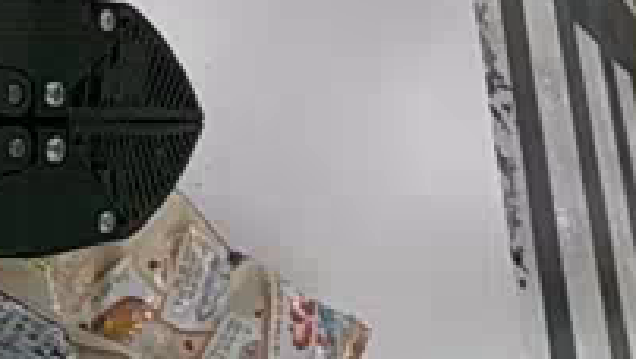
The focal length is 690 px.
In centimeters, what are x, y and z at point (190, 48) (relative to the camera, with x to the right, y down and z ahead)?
(-6.6, -6.9, 36.4)

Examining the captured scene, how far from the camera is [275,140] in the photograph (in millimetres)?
406

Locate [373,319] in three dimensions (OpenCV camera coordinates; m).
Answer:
(0.037, 0.090, 0.451)

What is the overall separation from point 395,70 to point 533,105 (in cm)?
276.9

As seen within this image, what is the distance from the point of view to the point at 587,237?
11.200 ft

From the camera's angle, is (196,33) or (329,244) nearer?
(196,33)

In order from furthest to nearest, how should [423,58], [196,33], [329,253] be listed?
[423,58], [329,253], [196,33]

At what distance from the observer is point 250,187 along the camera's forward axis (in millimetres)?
383

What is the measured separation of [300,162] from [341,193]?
0.043 m

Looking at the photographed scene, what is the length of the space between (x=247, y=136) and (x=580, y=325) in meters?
3.025

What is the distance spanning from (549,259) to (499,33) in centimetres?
101.1

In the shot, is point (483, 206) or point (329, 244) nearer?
point (329, 244)

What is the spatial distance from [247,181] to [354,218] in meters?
0.098

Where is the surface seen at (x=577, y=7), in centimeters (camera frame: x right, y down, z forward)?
(168.6, -111.4, 420.0)

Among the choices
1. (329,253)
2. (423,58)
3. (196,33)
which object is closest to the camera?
(196,33)

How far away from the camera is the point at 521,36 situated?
3.134m

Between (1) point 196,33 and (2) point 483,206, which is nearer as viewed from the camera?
(1) point 196,33

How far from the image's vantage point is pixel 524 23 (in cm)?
323.0

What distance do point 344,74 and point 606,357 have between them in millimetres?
3288

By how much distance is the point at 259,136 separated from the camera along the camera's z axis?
15.56 inches

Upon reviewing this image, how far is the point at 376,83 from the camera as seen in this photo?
50.4cm

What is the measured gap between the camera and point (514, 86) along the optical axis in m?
2.947

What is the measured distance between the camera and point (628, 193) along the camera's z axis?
4.358 metres
